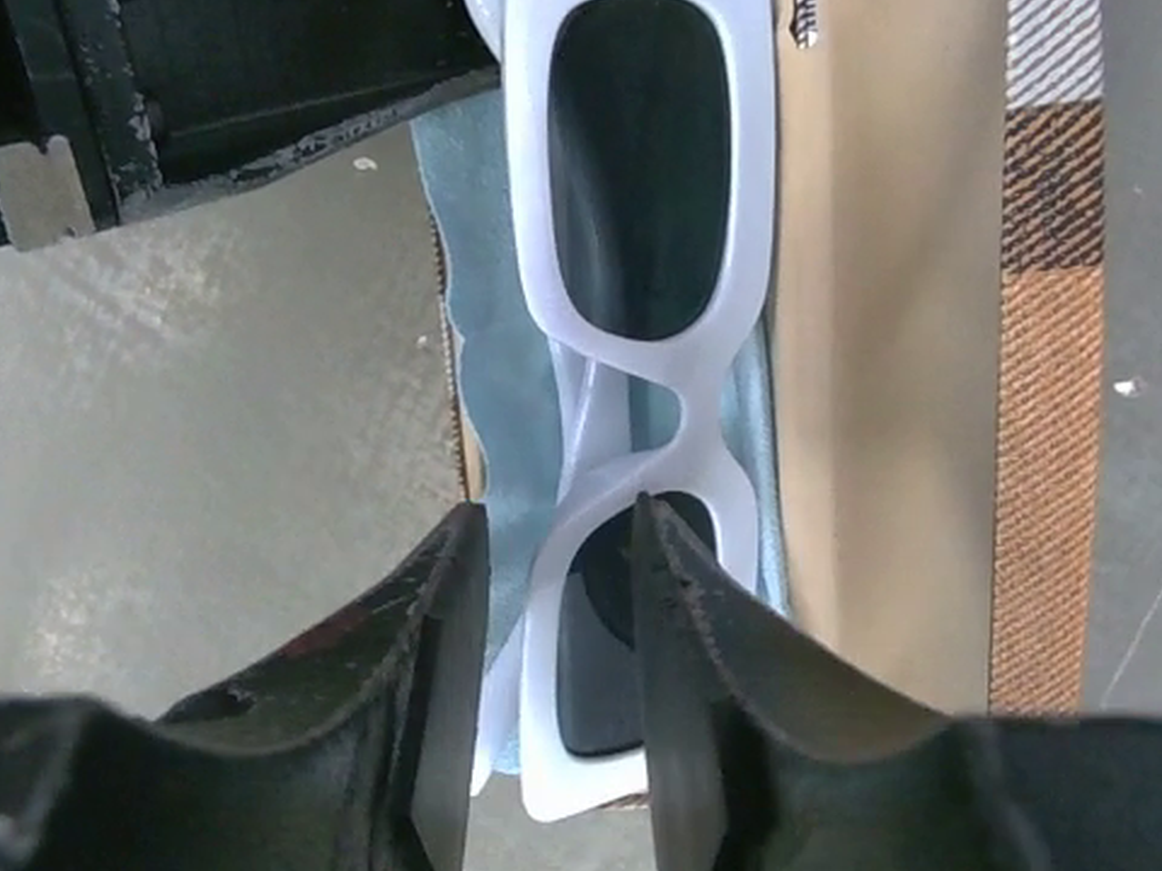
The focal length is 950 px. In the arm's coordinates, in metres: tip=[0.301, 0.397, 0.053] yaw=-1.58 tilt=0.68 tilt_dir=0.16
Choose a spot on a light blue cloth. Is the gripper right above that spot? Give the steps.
Light blue cloth: pixel (487, 359)
Spot straight below the gripper: (561, 518)
Offset right in the picture: about -0.013 m
Offset up in the picture: about 0.025 m
Picture right, in the arm's axes = (cos(yaw), sin(yaw)) = (cos(-1.58), sin(-1.58)) = (-0.009, -1.000)
Picture up, in the arm's axes = (-sin(yaw), cos(yaw)) = (1.000, -0.009)
Move = offset right * picture right + offset up * picture up = -0.013 * (-0.009, -1.000) + 0.025 * (1.000, -0.009) = (0.025, 0.013) m
Target = tip + move = (0.301, 0.397) + (0.025, 0.013) = (0.326, 0.410) m
Distance to move = sqrt(0.025^2 + 0.013^2) = 0.028 m
Lined up (within 0.02 m)? 0.028 >= 0.02, so no
